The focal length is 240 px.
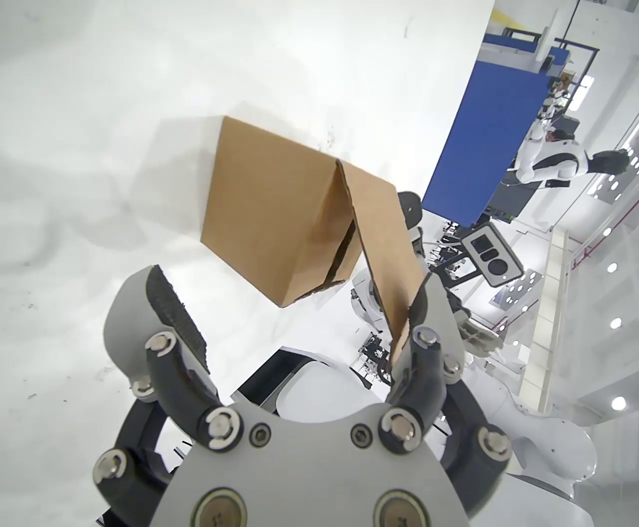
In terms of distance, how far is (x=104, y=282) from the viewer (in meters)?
0.128

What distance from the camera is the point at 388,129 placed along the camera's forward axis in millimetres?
284

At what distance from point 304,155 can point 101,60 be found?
88mm

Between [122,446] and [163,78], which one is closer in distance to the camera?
[122,446]

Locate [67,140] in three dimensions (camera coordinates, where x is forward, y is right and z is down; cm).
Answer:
(8.8, -9.9, -5.2)

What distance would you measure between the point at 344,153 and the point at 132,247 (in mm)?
206

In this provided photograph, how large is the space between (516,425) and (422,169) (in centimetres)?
55.6

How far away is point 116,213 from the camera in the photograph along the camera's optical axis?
11.6 cm

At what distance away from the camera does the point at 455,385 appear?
0.077m

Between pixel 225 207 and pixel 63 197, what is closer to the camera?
pixel 63 197

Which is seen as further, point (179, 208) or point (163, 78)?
point (179, 208)

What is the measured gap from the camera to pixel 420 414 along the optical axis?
0.063 metres

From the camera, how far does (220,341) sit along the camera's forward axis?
0.795 feet

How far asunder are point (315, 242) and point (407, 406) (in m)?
0.082

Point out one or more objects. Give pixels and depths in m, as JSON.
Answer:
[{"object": "carton", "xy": [264, 219], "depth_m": 0.129}]

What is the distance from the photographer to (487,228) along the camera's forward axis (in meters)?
0.249

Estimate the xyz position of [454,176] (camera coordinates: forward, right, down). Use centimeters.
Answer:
(99.8, 61.0, -40.0)

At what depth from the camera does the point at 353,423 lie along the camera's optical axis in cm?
6.0
